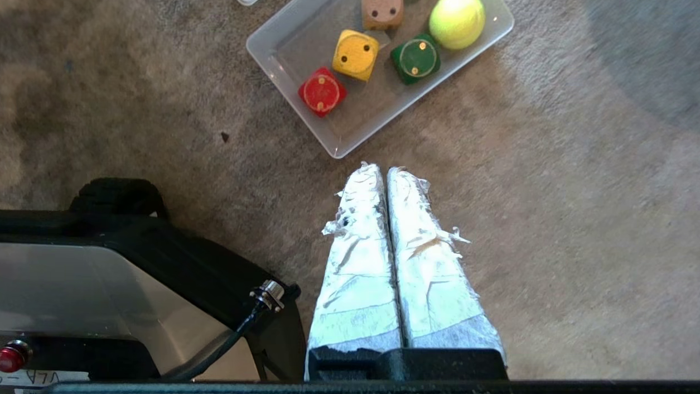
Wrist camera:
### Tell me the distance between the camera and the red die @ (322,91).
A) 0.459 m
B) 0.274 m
A

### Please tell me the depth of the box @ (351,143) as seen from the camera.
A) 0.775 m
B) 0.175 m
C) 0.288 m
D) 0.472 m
D

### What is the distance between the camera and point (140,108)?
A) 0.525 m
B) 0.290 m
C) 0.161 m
A

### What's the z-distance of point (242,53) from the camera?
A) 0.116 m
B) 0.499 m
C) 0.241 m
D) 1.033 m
B

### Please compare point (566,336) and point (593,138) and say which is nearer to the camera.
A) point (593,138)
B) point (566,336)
A

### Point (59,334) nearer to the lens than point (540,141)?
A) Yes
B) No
A

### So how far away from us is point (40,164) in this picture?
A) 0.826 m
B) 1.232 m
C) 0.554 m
C

